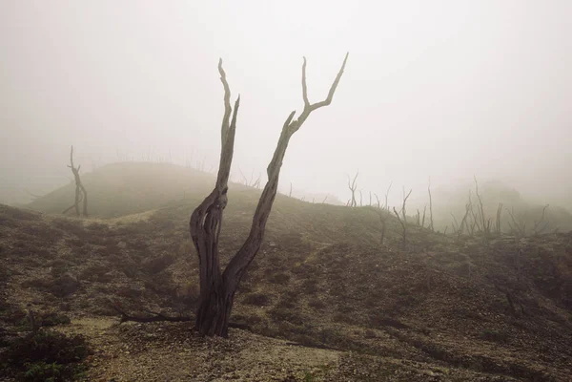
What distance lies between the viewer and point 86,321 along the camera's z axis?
12086 millimetres

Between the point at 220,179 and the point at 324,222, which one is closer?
the point at 220,179

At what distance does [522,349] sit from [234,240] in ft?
65.9

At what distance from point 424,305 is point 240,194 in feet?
106

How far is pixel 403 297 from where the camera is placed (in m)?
17.1

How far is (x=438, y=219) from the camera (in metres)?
74.3

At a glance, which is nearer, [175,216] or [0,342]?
[0,342]

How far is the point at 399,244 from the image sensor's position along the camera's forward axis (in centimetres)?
3291

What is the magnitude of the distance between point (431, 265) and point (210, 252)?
19942 mm

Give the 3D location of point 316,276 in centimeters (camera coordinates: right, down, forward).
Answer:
(218, 601, 2014)

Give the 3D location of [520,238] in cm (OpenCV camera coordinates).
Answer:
(2507, 503, 3052)

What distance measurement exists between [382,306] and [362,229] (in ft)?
65.8

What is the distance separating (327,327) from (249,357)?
537cm

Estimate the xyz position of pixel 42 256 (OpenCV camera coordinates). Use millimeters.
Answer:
(-16007, 4292, 18797)

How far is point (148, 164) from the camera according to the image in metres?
70.6

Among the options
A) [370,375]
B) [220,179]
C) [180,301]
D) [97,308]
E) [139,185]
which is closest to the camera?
[370,375]

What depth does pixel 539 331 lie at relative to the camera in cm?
1380

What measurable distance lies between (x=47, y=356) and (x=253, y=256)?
22.4 ft

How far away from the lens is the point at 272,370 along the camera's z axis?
8.81 metres

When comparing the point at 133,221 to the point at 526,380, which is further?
the point at 133,221

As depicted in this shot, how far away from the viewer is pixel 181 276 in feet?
63.4

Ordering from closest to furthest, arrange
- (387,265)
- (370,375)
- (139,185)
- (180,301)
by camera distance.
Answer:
1. (370,375)
2. (180,301)
3. (387,265)
4. (139,185)

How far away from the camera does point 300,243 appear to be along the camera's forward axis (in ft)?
85.4
